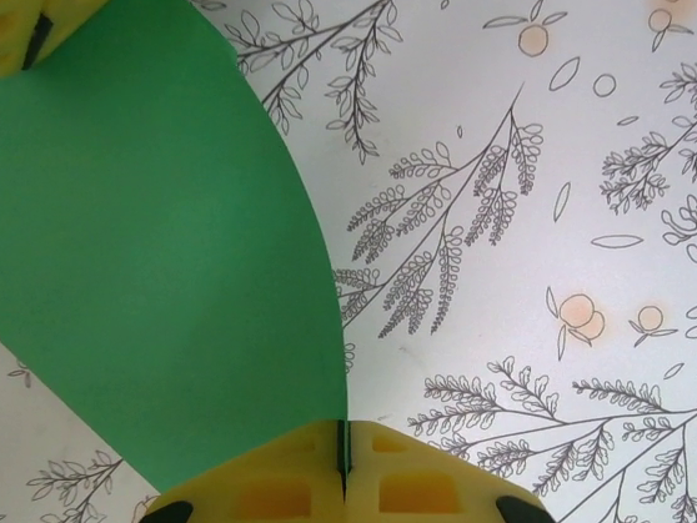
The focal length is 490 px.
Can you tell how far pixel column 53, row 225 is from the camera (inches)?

4.8 in

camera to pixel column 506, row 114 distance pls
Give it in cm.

13.1 cm

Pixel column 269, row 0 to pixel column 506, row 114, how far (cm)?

7.0 cm

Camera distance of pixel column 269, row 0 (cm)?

12.8 cm

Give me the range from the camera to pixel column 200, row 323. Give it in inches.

4.8 in

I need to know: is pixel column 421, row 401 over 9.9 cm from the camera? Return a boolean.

true

